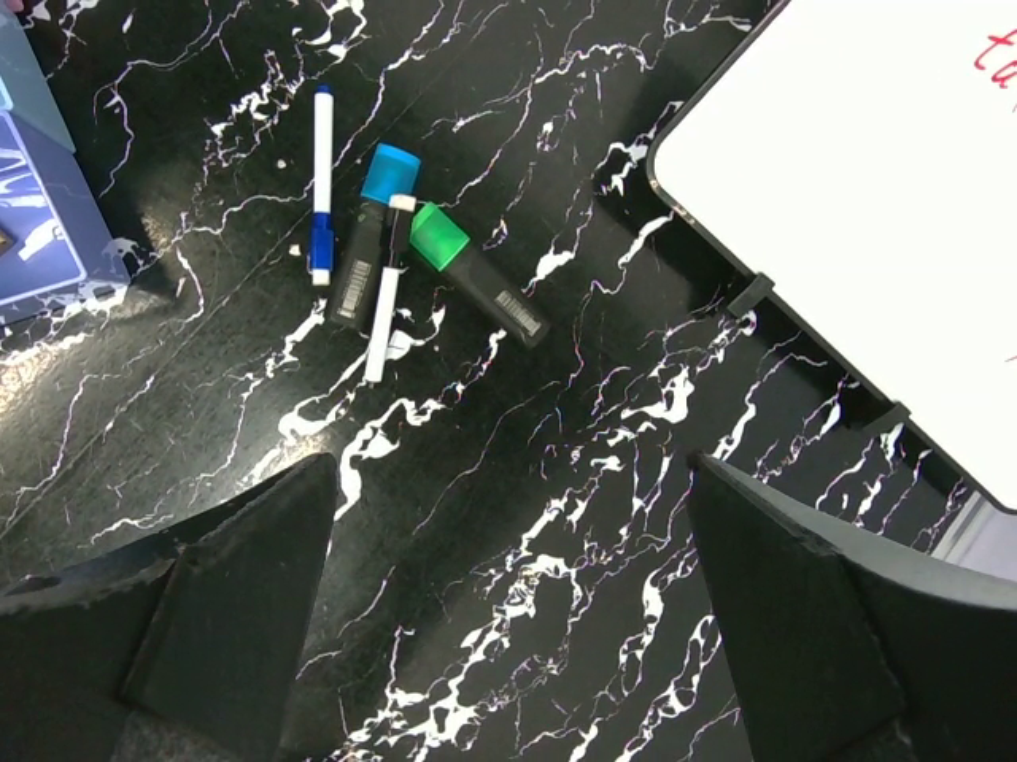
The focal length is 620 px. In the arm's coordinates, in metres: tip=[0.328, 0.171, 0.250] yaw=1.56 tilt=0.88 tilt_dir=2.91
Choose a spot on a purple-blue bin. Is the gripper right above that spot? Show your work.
Purple-blue bin: pixel (54, 202)
Where the gripper would land: (412, 412)
Error right in the image: about -0.161 m
Error up in the image: about 0.099 m
Image right, in the arm's axes = (cos(yaw), sin(yaw)) = (cos(1.56), sin(1.56)) = (0.011, 1.000)
Image up, in the arm's axes = (-sin(yaw), cos(yaw)) = (-1.000, 0.011)
Move = error right * image right + error up * image up = -0.161 * (0.011, 1.000) + 0.099 * (-1.000, 0.011) = (-0.101, -0.160) m
New position = tip + move = (0.328, 0.171) + (-0.101, -0.160) = (0.227, 0.011) m
Distance to move = sqrt((-0.101)^2 + (-0.160)^2) = 0.189 m
Lined up (within 0.02 m)? 0.189 >= 0.02, so no
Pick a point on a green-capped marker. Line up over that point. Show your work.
Green-capped marker: pixel (439, 238)
Where the gripper would land: (412, 412)
Error right in the image: about 0.015 m
Error up in the image: about 0.102 m
Image right, in the arm's axes = (cos(yaw), sin(yaw)) = (cos(1.56), sin(1.56)) = (0.011, 1.000)
Image up, in the arm's axes = (-sin(yaw), cos(yaw)) = (-1.000, 0.011)
Move = error right * image right + error up * image up = 0.015 * (0.011, 1.000) + 0.102 * (-1.000, 0.011) = (-0.102, 0.016) m
New position = tip + move = (0.328, 0.171) + (-0.102, 0.016) = (0.226, 0.187) m
Distance to move = sqrt((-0.102)^2 + 0.016^2) = 0.103 m
Lined up before moving (within 0.02 m)? 0.103 >= 0.02, so no
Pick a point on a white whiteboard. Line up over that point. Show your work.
White whiteboard: pixel (846, 159)
Where the gripper would land: (412, 412)
Error right in the image: about 0.240 m
Error up in the image: about 0.145 m
Image right, in the arm's axes = (cos(yaw), sin(yaw)) = (cos(1.56), sin(1.56)) = (0.011, 1.000)
Image up, in the arm's axes = (-sin(yaw), cos(yaw)) = (-1.000, 0.011)
Move = error right * image right + error up * image up = 0.240 * (0.011, 1.000) + 0.145 * (-1.000, 0.011) = (-0.142, 0.242) m
New position = tip + move = (0.328, 0.171) + (-0.142, 0.242) = (0.186, 0.413) m
Distance to move = sqrt((-0.142)^2 + 0.242^2) = 0.281 m
Lined up before moving (within 0.02 m)? 0.281 >= 0.02, so no
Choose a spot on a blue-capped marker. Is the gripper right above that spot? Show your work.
Blue-capped marker: pixel (323, 238)
Where the gripper would land: (412, 412)
Error right in the image: about -0.050 m
Error up in the image: about 0.099 m
Image right, in the arm's axes = (cos(yaw), sin(yaw)) = (cos(1.56), sin(1.56)) = (0.011, 1.000)
Image up, in the arm's axes = (-sin(yaw), cos(yaw)) = (-1.000, 0.011)
Move = error right * image right + error up * image up = -0.050 * (0.011, 1.000) + 0.099 * (-1.000, 0.011) = (-0.100, -0.049) m
New position = tip + move = (0.328, 0.171) + (-0.100, -0.049) = (0.228, 0.122) m
Distance to move = sqrt((-0.100)^2 + (-0.049)^2) = 0.111 m
Lined up (within 0.02 m)? 0.111 >= 0.02, so no
